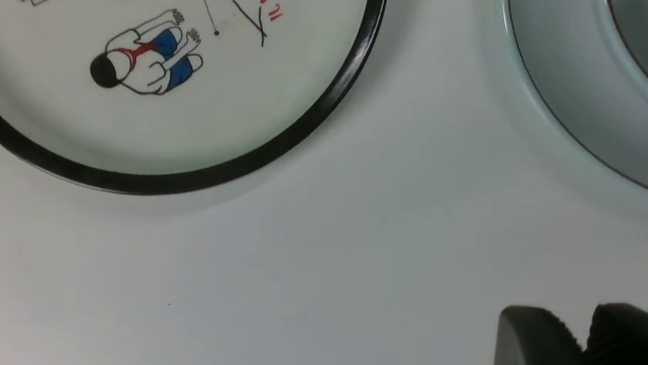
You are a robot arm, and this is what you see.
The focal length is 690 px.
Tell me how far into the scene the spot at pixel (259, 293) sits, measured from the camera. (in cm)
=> Roughly 28.9 cm.
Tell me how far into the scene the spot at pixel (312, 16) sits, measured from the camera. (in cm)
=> Roughly 29.0 cm.
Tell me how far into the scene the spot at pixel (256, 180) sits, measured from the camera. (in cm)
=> Roughly 29.2 cm.
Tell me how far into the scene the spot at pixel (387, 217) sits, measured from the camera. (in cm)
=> Roughly 29.3 cm.
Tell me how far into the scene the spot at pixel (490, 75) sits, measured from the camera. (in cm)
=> Roughly 29.9 cm.
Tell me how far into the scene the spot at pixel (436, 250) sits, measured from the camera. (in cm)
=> Roughly 29.2 cm.
